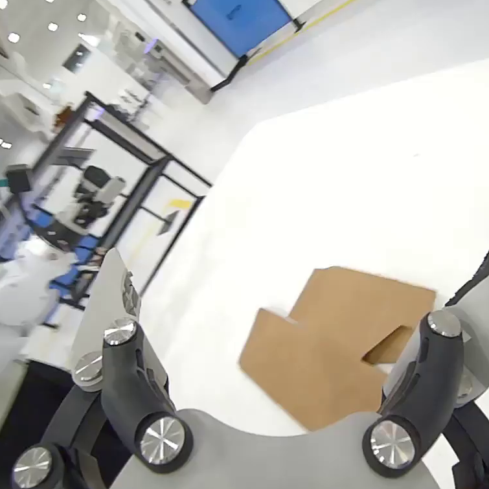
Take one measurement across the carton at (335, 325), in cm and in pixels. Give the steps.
True size ≈ 16.2 cm
Edges: (287, 413), (366, 272)
Size in the image = √((366 - 287)² + (413 - 272)²) = 162 px
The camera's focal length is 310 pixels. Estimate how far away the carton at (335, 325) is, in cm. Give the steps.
Distance = focal length · true size / size in the image = 310 · 16.2 / 162 = 31.0 cm
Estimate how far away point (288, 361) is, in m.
0.346
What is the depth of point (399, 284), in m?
0.294
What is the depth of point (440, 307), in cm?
25.5
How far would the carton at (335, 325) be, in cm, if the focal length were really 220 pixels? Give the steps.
Distance = focal length · true size / size in the image = 220 · 16.2 / 162 = 22.0 cm
